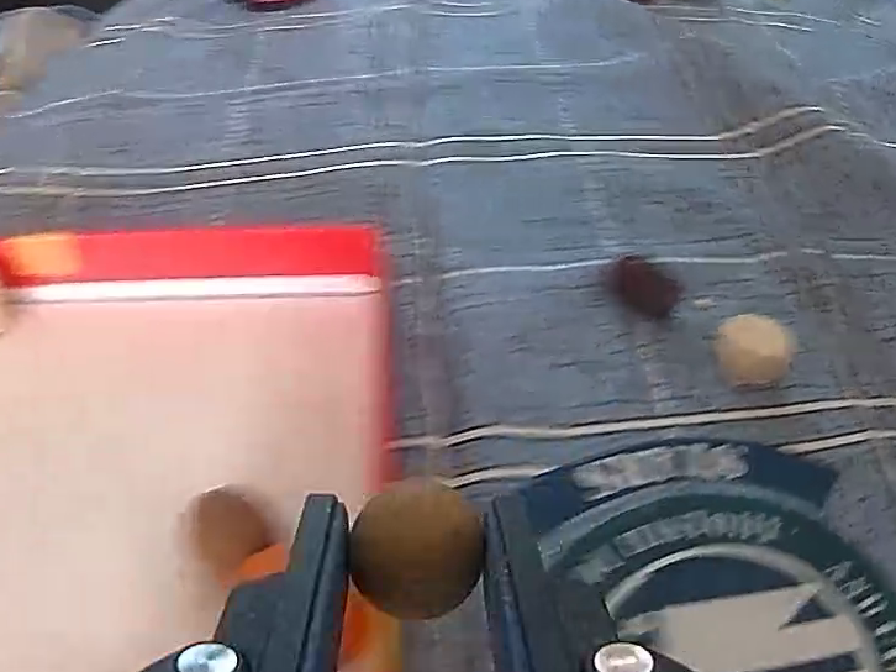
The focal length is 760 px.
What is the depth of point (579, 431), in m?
0.22
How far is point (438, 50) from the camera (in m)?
0.39
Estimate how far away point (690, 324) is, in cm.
24.3
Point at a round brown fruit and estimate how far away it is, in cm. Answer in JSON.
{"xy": [418, 535], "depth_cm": 11.0}
